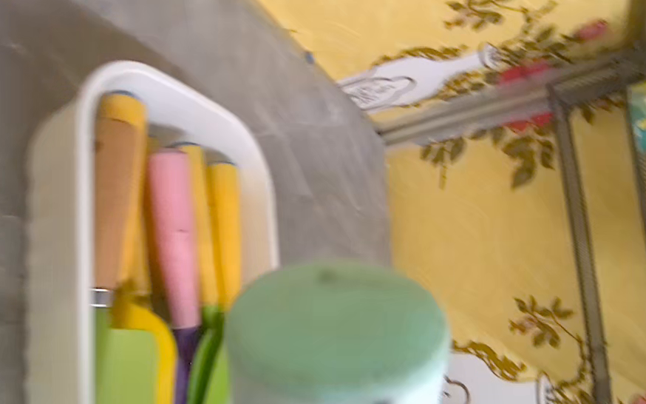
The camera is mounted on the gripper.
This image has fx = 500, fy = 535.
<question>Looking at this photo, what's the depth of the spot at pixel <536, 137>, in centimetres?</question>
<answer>Estimated at 80.5 centimetres.</answer>
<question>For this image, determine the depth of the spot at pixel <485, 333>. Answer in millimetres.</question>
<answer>Somewhere near 764 millimetres.</answer>
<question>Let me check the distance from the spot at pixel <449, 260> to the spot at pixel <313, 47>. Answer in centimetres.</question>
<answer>Estimated: 38.2 centimetres.</answer>
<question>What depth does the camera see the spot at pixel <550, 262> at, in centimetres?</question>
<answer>Close to 75.0 centimetres.</answer>
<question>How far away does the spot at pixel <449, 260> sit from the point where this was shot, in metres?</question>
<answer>Estimated at 0.818 metres.</answer>
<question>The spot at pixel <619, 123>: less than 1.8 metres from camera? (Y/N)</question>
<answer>Y</answer>
